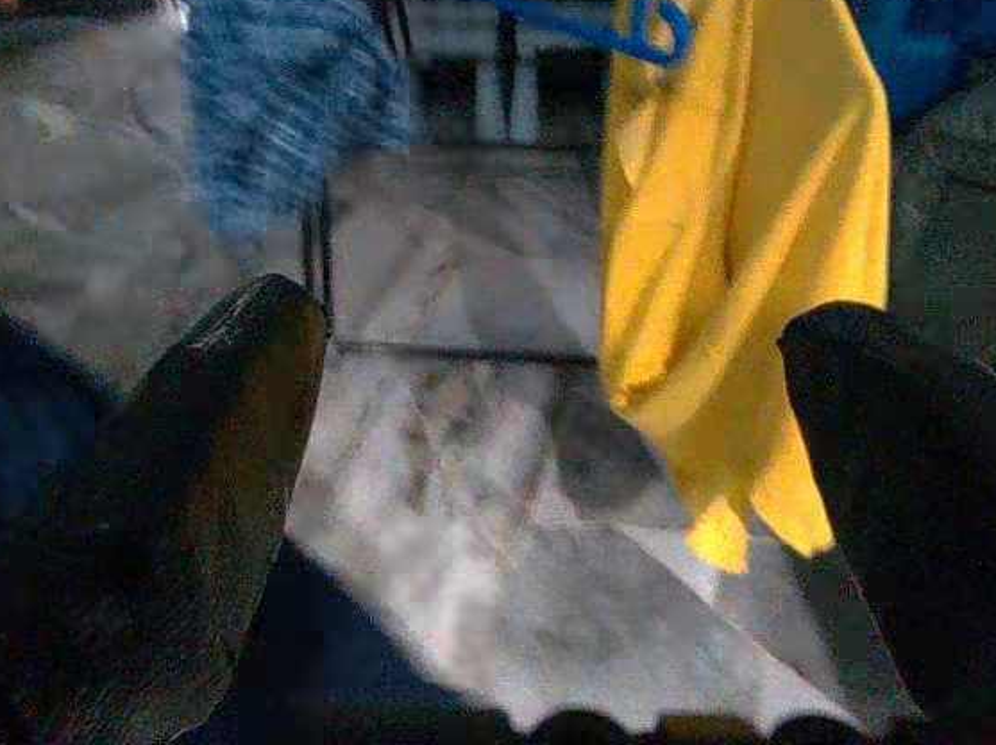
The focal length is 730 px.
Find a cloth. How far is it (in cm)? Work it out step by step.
Pixel: (299, 84)
Endpoints: (184, 66), (389, 51)
Size in pixels = sqrt((389 - 184)^2 + (66 - 51)^2) = 206 px
Real size ≈ 14.9 cm
Depth = focal length * real size / size in pixels = 730 * 14.9 / 206 = 52.8 cm
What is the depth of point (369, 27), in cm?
53.3
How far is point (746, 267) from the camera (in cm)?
49.5
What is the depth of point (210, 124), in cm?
50.7
